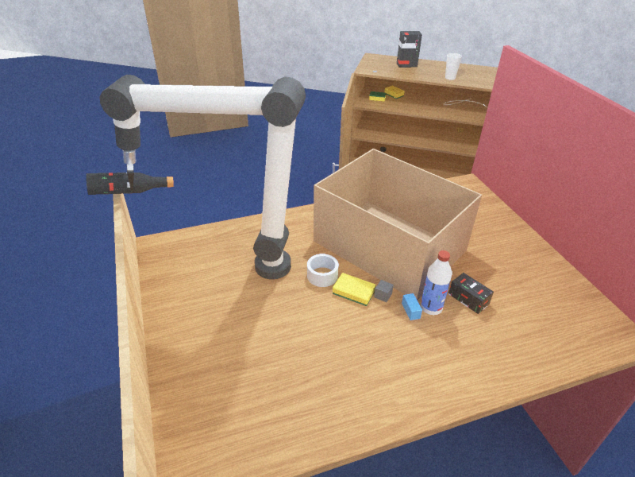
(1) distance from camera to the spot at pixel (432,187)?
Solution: about 1.54 m
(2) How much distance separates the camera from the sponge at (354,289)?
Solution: about 1.40 m
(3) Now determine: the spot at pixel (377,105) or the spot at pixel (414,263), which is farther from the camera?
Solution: the spot at pixel (377,105)
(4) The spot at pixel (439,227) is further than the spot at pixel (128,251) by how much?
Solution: about 0.28 m
